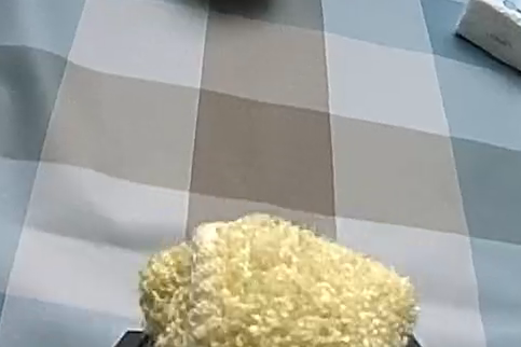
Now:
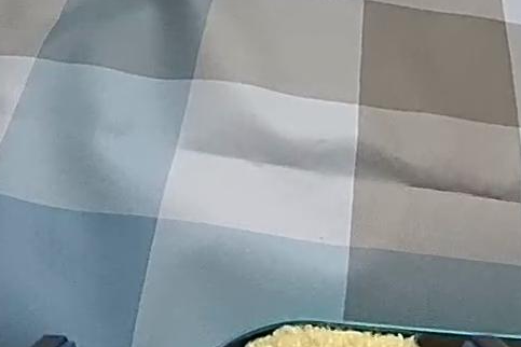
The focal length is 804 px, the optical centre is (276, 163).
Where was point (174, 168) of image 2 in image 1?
[20, 247]
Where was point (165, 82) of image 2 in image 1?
[15, 163]
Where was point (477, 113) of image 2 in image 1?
[297, 202]
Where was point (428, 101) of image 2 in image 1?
[253, 190]
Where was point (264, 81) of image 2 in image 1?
[105, 166]
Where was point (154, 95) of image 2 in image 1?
[5, 175]
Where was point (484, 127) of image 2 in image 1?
[304, 216]
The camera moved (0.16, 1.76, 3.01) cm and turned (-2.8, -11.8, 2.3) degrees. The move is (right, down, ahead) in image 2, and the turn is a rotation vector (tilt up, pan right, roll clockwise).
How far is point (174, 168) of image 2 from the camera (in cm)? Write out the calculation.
Match in image 1: (20, 247)
Lens distortion: too large to triangulate
Depth ≈ 27.6 cm
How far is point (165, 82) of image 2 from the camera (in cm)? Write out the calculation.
Match in image 1: (15, 163)
Lens distortion: too large to triangulate
Depth ≈ 30.0 cm
